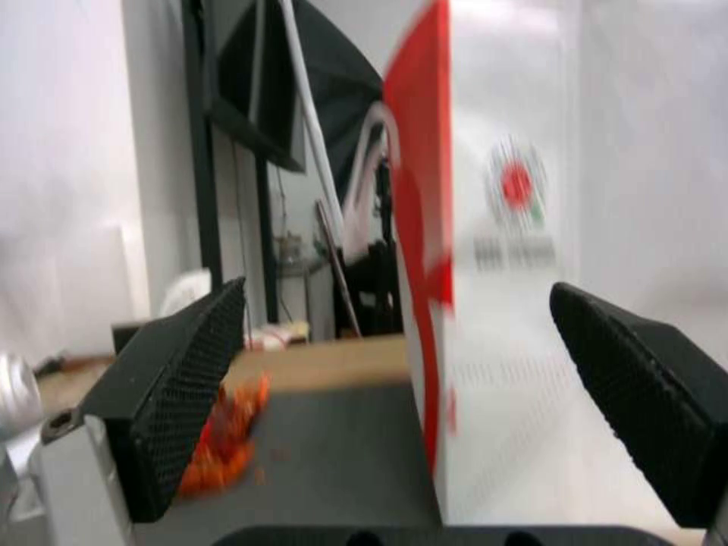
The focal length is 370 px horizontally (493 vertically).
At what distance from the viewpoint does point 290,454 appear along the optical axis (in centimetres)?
40.0

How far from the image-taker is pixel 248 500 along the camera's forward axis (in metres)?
0.334

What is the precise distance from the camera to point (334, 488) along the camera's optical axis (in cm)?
33.7

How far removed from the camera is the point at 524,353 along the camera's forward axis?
0.807ft

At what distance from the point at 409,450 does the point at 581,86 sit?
28.8 cm

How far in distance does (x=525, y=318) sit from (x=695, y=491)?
182 millimetres

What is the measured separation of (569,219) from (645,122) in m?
0.063

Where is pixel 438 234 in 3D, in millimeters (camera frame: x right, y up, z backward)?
(50, 19, -248)

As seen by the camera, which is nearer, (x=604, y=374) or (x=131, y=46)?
(x=604, y=374)

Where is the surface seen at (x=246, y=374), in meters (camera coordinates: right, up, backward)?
(-0.218, -0.141, -0.678)

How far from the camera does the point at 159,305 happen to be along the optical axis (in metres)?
0.864

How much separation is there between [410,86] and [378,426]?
291mm

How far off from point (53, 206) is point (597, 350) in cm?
105.7

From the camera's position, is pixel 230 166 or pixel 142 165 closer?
pixel 142 165

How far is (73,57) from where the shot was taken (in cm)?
79.1

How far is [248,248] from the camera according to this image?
51.32 inches

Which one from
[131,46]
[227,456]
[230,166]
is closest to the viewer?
[227,456]

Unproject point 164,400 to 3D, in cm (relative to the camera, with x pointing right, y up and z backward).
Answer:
(-4.0, -1.9, -7.3)

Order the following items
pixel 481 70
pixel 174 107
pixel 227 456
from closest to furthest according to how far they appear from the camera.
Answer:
pixel 481 70 < pixel 227 456 < pixel 174 107

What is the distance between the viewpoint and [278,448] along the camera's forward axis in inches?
16.40

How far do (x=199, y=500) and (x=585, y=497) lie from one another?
1.060 ft

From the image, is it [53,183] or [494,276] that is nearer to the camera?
[494,276]

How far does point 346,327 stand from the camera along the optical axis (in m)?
2.830
